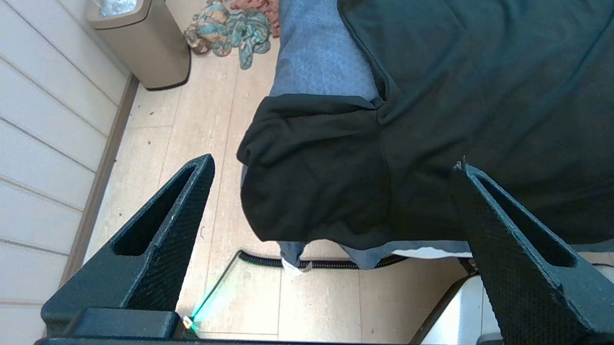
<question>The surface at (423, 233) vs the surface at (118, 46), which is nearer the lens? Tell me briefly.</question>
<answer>The surface at (423, 233), it seems.</answer>
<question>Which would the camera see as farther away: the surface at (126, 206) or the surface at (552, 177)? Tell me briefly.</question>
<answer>Farther: the surface at (126, 206)</answer>
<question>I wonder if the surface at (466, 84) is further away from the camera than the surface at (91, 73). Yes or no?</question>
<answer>no</answer>
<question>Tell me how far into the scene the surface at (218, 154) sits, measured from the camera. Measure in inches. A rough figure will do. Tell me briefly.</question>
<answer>41in from the camera.</answer>
